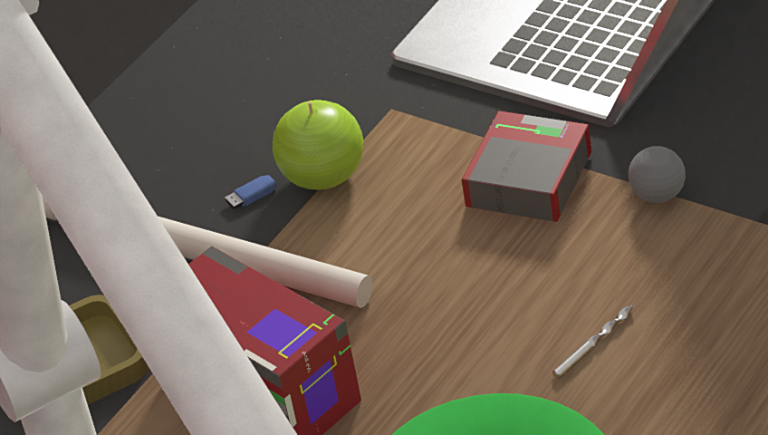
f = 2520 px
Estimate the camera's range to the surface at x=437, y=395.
The surface at x=437, y=395 sits about 1.79m away.
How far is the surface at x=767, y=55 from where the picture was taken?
Maybe 2.03m.
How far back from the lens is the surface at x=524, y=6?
2.10m or so.
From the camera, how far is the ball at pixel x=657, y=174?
I'd say 1.88m.
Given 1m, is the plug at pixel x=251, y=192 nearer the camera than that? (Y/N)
N.
